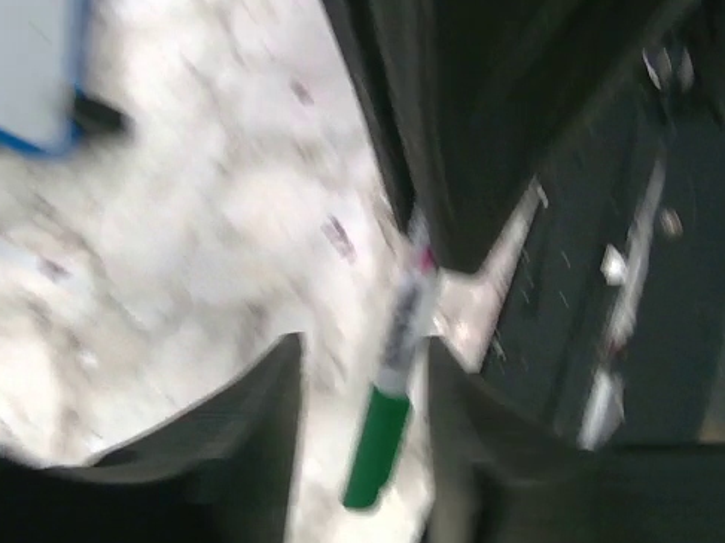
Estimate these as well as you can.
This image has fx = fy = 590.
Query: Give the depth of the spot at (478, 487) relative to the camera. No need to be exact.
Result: Estimated at 6cm.
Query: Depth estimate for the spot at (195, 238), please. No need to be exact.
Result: I'd say 29cm.
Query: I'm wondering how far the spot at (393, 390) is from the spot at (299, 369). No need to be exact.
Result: 3cm
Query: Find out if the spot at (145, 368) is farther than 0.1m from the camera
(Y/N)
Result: Y
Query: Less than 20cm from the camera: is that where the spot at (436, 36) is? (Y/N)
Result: Y
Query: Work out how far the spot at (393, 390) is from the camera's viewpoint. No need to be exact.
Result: That's 15cm.
